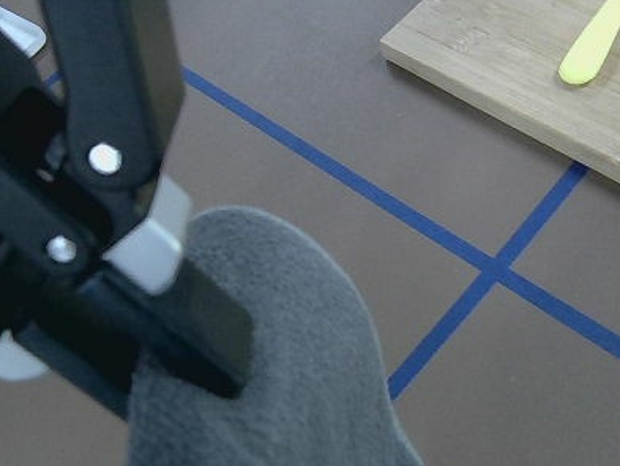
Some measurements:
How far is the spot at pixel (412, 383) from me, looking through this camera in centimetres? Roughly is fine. 38 cm
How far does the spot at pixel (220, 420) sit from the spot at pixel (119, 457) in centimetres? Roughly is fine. 29 cm
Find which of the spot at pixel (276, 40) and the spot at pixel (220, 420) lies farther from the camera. the spot at pixel (276, 40)
